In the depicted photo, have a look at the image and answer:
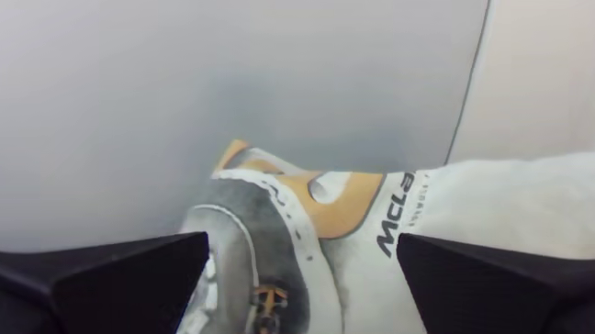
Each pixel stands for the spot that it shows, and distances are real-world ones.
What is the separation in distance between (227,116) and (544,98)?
2.145 ft

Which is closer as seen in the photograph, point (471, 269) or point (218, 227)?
point (471, 269)

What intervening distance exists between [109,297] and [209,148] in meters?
0.35

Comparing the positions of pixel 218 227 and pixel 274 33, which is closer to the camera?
pixel 218 227

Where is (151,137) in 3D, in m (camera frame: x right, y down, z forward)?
(-0.181, -0.036, 0.359)

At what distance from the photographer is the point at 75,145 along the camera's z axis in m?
0.33

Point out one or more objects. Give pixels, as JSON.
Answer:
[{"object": "printed shirt", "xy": [383, 317]}]

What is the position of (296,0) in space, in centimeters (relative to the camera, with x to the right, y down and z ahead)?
(-0.2, -18.4, 31.5)

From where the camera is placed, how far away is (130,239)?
0.44 m

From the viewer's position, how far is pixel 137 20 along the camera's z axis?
0.893 feet

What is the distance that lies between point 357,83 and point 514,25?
0.31 meters

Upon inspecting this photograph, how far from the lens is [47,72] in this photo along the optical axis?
0.856 feet

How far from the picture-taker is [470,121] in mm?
513

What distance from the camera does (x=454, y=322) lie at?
0.07 m

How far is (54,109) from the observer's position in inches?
11.36

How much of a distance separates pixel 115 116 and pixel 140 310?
1.082ft

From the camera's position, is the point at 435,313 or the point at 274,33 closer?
the point at 435,313

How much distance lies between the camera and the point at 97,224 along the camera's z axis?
1.320 feet
